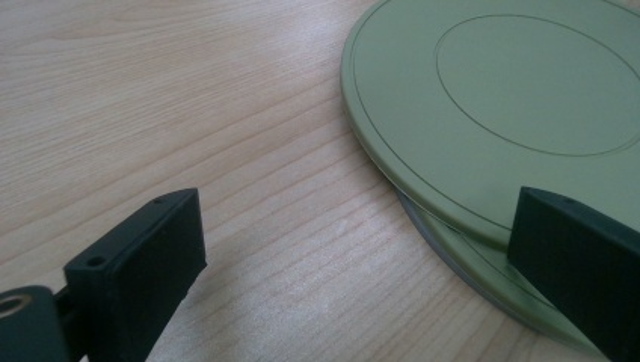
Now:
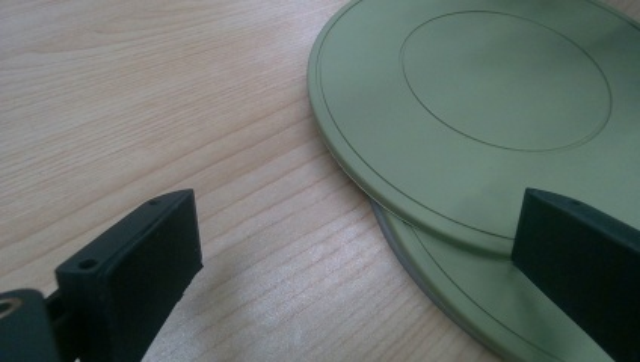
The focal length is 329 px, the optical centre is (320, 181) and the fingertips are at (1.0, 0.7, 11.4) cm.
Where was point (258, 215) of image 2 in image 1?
[282, 191]
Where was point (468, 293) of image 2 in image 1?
[493, 264]
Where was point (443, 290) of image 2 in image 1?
[468, 261]
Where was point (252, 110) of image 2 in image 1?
[272, 94]
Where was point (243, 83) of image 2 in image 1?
[263, 68]
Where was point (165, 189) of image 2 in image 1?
[189, 167]
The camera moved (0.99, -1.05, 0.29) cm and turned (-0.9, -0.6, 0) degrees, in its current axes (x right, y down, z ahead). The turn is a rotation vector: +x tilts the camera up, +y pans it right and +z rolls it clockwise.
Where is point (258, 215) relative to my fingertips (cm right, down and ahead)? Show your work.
Match in image 1: (282, 191)
Lens distortion: small
Without the rotation = (282, 191) rotated by (0.9, 0.6, 0) degrees = (286, 186)
Parallax in y = 186 - 215 = -29 px
Pixels from centre = 186 - 181 = 5 px
Depth = (focal length * move down - pixels from centre * move ahead) / parallax = (329 * (-1.05) - 5 * 0.29) / (-29) = (-345.45 - 1.45) / (-29) = -346.9 / (-29) = 12.0 cm
Right of the camera = (x - centre x) * depth / focal length = (258 - 320) * 12.0 / 329 = -2.3 cm
Down from the camera = (y - centre y) * depth / focal length = (215 - 181) * 12.0 / 329 = 1.2 cm
From the fingertips = (right, down, depth) - fingertips = (-2.3, 1.2, 12.0) - (1.0, 0.7, 11.4) = (-3.3, 0.5, 0.6) cm
Between the fingers? maybe
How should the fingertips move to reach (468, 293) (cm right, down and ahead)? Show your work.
Match in image 1: (493, 264)
Lens distortion: small
Without the rotation = (493, 264) rotated by (0.9, 0.6, 0) degrees = (497, 259)
Parallax in y = 259 - 293 = -34 px
Pixels from centre = 259 - 181 = 78 px
Depth = (focal length * move down - pixels from centre * move ahead) / parallax = (329 * (-1.05) - 78 * 0.29) / (-34) = (-345.45 - 22.62) / (-34) = -368.07 / (-34) = 10.8 cm
Right of the camera = (x - centre x) * depth / focal length = (468 - 320) * 10.8 / 329 = 4.9 cm
Down from the camera = (y - centre y) * depth / focal length = (293 - 181) * 10.8 / 329 = 3.7 cm
From the fingertips = (right, down, depth) - fingertips = (4.9, 3.7, 10.8) - (1.0, 0.7, 11.4) = (3.9, 3.0, -0.6) cm
Between the fingers? no
